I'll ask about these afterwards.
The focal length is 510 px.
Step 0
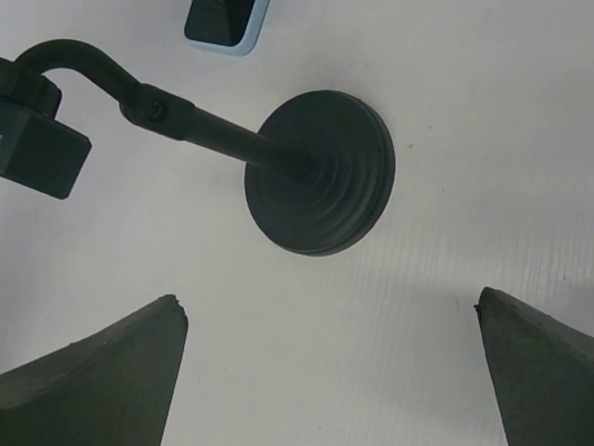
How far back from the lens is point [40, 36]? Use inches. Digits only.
23.1
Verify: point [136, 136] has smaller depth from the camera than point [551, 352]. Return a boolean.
false
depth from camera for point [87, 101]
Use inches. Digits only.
20.4
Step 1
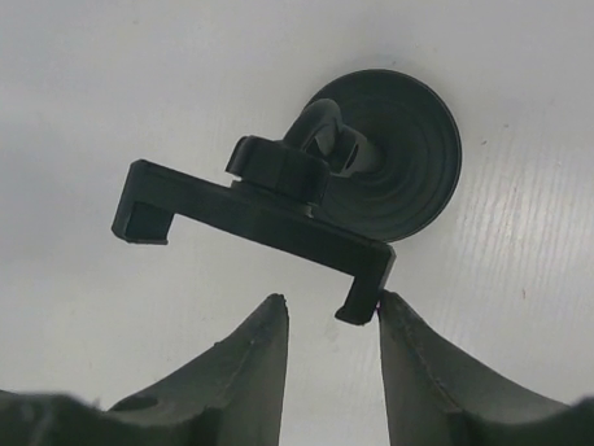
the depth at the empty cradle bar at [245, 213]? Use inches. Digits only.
5.3
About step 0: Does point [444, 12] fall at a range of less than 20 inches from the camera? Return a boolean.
true
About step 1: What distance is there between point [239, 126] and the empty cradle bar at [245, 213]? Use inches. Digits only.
9.2
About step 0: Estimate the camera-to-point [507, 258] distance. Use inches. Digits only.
10.7
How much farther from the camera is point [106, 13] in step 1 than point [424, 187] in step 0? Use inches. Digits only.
2.7
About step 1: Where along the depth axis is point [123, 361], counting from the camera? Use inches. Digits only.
15.8
